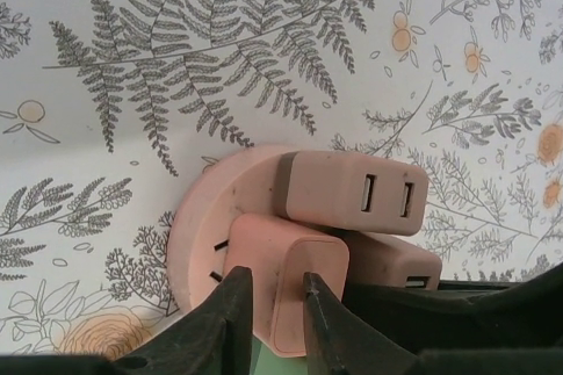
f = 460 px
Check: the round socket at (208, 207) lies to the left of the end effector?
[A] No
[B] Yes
[B] Yes
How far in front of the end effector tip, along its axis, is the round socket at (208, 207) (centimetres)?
4cm
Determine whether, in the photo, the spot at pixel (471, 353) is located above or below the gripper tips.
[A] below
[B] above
[A] below
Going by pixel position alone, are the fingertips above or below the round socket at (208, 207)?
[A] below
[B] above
[A] below
